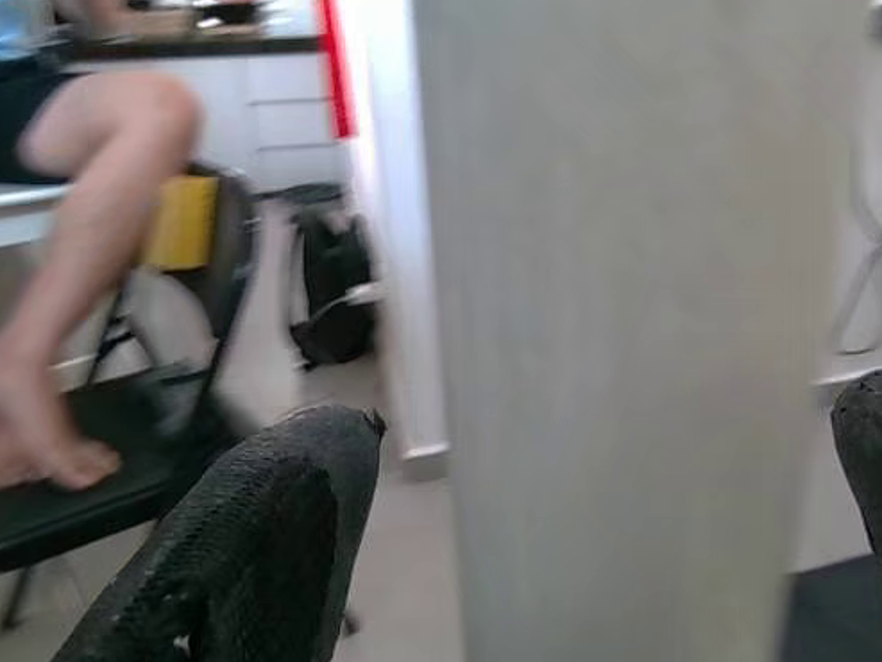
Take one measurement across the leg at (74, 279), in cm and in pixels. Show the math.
Real span ≈ 48.7 cm
Opposite edges: (30, 459), (125, 73)
Span in pixels = √((125 − 30)² + (459 − 73)²) = 398 px
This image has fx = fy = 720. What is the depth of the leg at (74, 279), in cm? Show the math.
Distance = focal length × real span ÷ span in pixels = 720 × 48.7 ÷ 398 = 88.1 cm
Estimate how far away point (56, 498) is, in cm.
79.7
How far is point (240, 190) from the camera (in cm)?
85.3
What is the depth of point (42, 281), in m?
0.833
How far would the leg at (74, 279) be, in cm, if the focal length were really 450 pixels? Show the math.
Distance = focal length × real span ÷ span in pixels = 450 × 48.7 ÷ 398 = 55.1 cm
